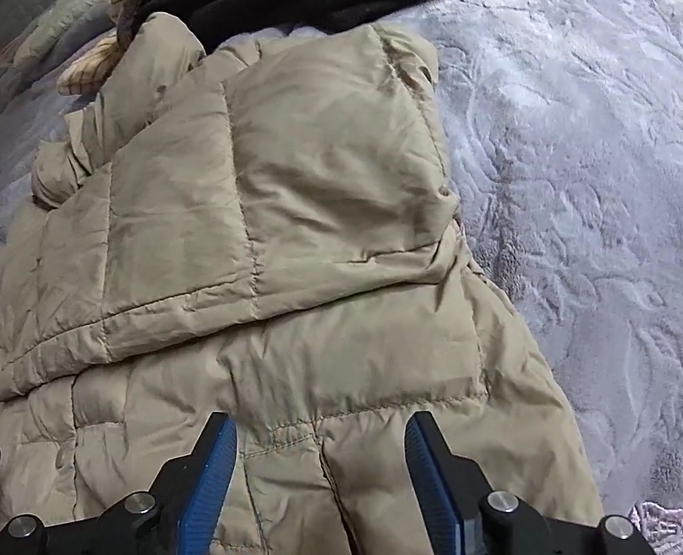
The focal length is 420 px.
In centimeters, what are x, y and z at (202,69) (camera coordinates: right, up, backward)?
(-9.4, 14.9, -25.3)

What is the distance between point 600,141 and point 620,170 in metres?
0.019

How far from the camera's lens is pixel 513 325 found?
15.8 cm

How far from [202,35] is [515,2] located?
262 millimetres

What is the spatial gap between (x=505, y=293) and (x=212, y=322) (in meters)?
0.128

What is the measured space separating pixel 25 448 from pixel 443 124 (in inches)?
12.98

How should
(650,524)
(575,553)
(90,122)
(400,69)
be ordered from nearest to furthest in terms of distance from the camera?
(575,553), (650,524), (400,69), (90,122)

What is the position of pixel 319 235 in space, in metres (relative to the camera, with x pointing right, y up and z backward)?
(-0.009, 0.018, -0.177)

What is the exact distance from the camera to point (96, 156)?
0.918ft

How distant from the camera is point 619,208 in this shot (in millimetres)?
164

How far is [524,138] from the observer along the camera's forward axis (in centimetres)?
19.4

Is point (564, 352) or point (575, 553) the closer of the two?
point (575, 553)

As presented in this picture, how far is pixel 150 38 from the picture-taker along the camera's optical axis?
10.19 inches

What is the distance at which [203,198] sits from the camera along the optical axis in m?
0.190

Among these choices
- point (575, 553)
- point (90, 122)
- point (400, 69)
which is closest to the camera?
point (575, 553)

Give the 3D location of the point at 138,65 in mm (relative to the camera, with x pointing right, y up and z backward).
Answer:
(-150, 167, -259)

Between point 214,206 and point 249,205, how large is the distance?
1.8cm

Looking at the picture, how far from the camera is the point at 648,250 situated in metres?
0.154

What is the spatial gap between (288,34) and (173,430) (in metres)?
0.307

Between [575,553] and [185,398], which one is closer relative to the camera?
[575,553]

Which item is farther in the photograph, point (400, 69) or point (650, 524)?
point (400, 69)

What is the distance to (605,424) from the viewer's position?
0.139 metres

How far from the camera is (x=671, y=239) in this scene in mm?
150
